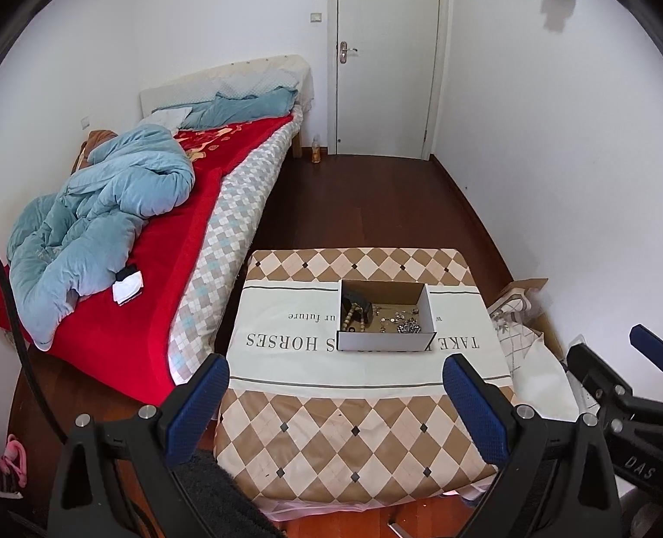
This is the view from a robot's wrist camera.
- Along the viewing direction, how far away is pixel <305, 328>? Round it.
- 53 centimetres.
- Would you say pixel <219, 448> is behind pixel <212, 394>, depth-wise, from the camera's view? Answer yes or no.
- Yes.
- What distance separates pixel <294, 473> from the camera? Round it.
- 33 centimetres.
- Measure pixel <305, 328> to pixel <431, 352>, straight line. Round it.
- 26 centimetres.
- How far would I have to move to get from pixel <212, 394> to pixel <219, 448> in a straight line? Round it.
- 39 centimetres.
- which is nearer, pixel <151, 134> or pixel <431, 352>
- Pixel <431, 352>.
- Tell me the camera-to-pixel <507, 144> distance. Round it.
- 108 centimetres.
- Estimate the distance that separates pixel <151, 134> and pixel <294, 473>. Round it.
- 137 centimetres.
